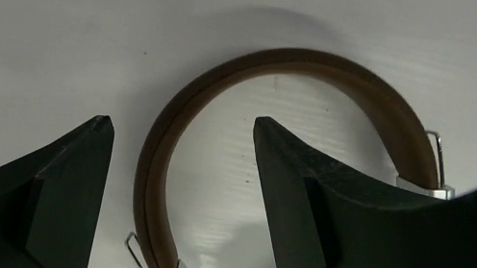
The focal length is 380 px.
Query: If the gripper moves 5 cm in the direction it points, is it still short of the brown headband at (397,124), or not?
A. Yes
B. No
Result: B.
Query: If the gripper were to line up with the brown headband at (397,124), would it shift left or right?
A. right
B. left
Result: A.
